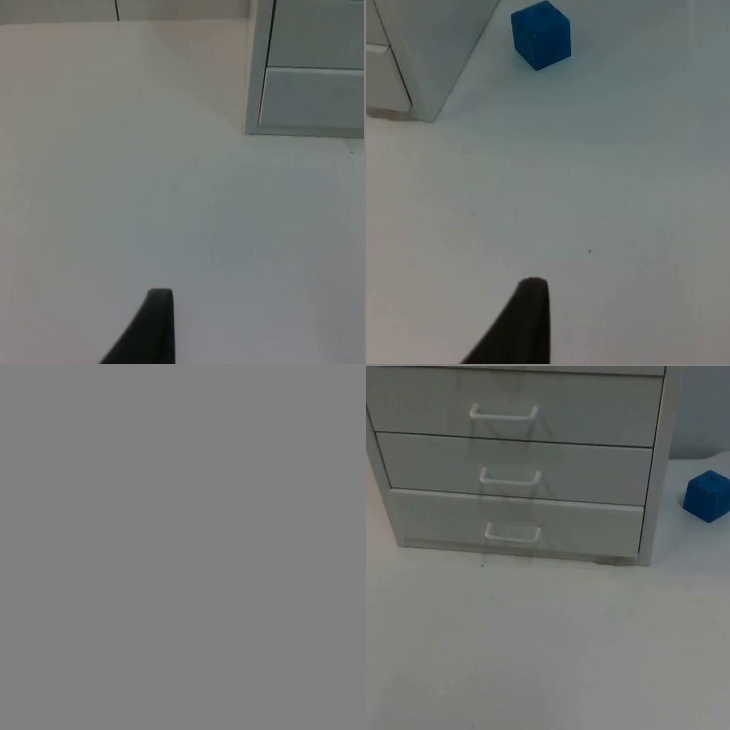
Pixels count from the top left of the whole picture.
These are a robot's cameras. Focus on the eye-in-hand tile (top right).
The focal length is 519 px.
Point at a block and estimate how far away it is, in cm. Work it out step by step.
Position in the image: (542, 35)
Opposite edges: (530, 6), (553, 63)
Apparent size = sqrt((553 - 530)^2 + (63 - 6)^2) = 61 px
True size ≈ 6.9 cm
Depth = focal length * true size / apparent size = 519 * 6.9 / 61 = 58.7 cm
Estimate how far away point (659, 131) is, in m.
0.53
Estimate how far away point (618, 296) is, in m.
0.42
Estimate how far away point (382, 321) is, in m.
0.41
